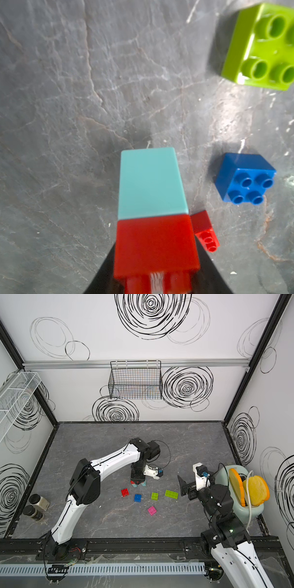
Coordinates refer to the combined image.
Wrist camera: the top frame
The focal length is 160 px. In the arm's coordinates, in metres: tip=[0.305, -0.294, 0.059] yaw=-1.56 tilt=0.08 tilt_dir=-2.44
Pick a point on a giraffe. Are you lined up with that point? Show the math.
Giraffe: at (151, 182)
Going straight down, the gripper lands at: (153, 178)
Gap right in the image: about -0.002 m
Gap up in the image: about 0.034 m, ignoring height (the point only appears below the landing spot because of the viewpoint)
Image right, in the arm's axes = (cos(yaw), sin(yaw)) = (cos(-1.56), sin(-1.56)) = (0.011, -1.000)
Image up, in the arm's axes = (-sin(yaw), cos(yaw)) = (1.000, 0.011)
Move = gap right * image right + gap up * image up = -0.002 * (0.011, -1.000) + 0.034 * (1.000, 0.011) = (0.034, 0.002) m
Target = tip + move = (0.305, -0.294) + (0.034, 0.002) = (0.339, -0.292) m
Distance to move = sqrt(0.034^2 + 0.002^2) = 0.034 m
Lined up (within 0.02 m)? 0.034 >= 0.02, so no
